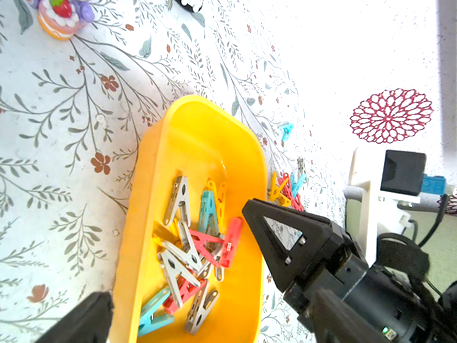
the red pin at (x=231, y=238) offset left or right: 0.7 in right.
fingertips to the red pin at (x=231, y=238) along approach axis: 5.7 in.
